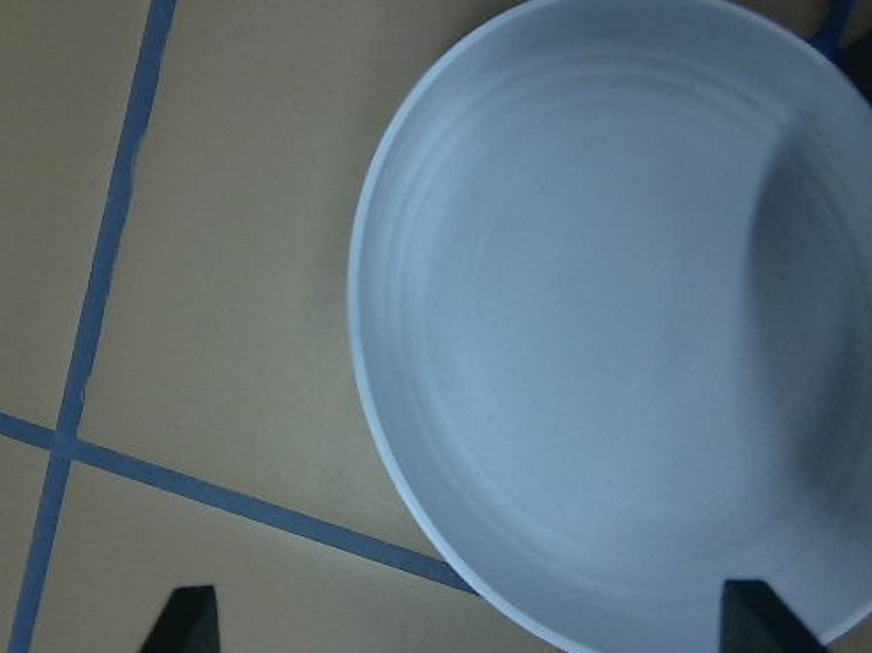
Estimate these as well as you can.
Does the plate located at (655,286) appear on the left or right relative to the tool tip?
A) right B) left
A)
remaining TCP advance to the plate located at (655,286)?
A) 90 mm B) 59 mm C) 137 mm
C)
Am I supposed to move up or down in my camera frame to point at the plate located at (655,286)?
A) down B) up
B)
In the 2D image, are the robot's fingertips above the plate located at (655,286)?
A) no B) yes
A)
